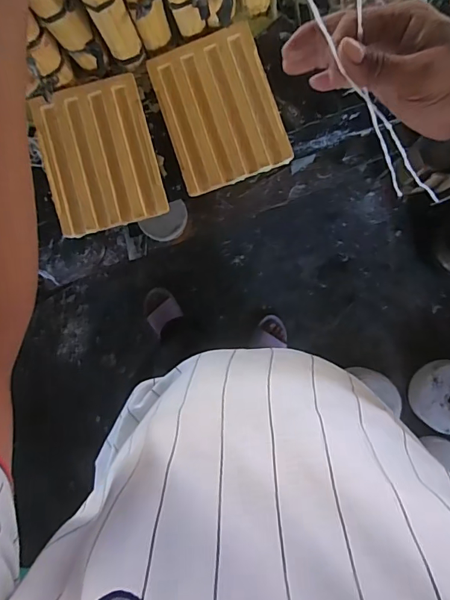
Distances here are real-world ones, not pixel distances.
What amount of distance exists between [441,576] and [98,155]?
646mm

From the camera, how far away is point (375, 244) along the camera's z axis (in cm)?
143.6

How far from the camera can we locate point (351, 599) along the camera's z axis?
19.0 cm

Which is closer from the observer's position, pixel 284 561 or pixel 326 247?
pixel 284 561

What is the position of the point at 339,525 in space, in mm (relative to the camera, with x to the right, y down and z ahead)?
(59, 116, 225)

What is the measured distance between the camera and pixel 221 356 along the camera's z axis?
1.318 ft

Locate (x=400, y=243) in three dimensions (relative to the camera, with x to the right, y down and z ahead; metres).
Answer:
(0.581, -0.187, 1.439)

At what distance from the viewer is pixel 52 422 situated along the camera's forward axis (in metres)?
1.466

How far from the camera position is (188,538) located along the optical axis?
21.6cm

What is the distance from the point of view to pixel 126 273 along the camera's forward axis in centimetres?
143.1

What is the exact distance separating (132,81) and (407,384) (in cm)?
121.2

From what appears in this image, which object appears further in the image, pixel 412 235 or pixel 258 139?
pixel 412 235

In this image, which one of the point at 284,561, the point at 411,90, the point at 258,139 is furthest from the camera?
the point at 258,139

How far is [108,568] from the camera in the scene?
0.664ft

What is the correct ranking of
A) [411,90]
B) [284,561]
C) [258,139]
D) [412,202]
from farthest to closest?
[412,202] → [258,139] → [411,90] → [284,561]

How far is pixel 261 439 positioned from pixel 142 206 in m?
0.467

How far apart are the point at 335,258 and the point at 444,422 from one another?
60.9cm

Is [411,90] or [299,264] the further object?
[299,264]

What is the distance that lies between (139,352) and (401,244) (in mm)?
942

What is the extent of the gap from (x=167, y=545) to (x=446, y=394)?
1346 mm

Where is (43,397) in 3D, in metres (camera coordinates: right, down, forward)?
(-0.622, 0.333, 1.480)

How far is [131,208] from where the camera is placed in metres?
0.658

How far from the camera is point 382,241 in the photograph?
1.439m
